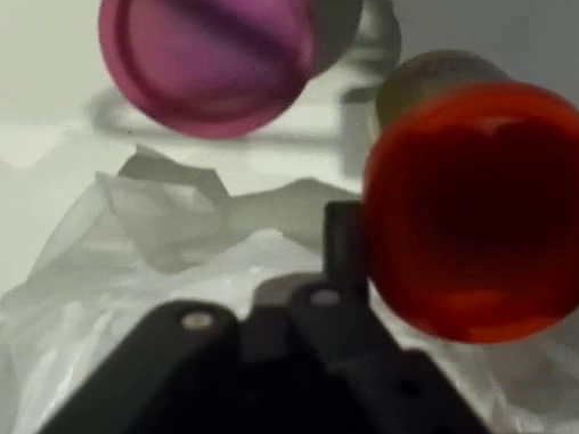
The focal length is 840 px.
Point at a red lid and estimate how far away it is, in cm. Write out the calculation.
Pixel: (492, 178)
Opposite edges: (482, 84), (506, 341)
Span in pixels = sqrt((506 - 482)^2 + (341 - 84)^2) = 258 px
Real span ≈ 5.0 cm
Depth = focal length * real span / span in pixels = 840 * 5.0 / 258 = 16.3 cm
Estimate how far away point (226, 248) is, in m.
0.240
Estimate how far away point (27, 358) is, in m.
0.265
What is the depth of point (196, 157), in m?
0.268
